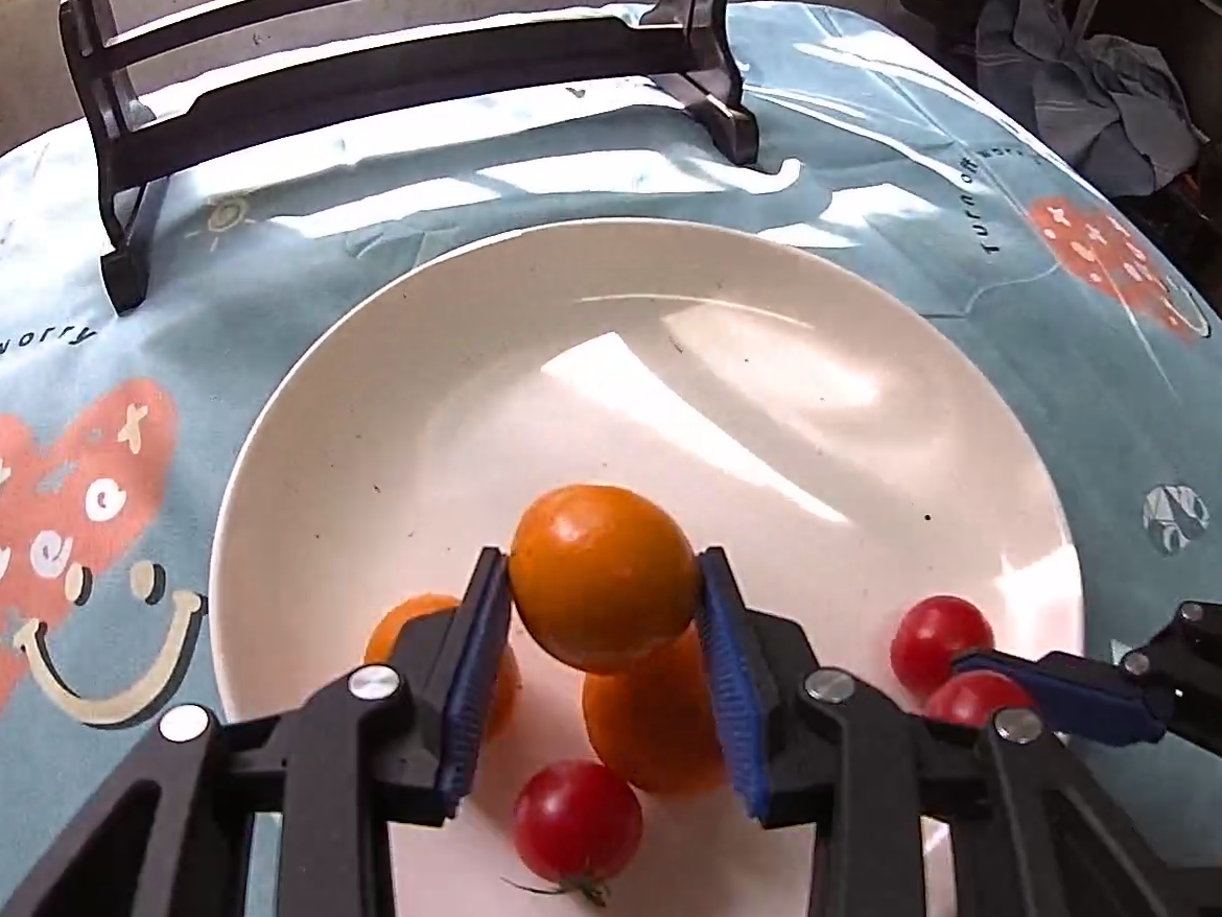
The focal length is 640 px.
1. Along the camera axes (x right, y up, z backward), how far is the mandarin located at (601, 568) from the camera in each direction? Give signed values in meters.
(0.000, -0.028, -0.104)
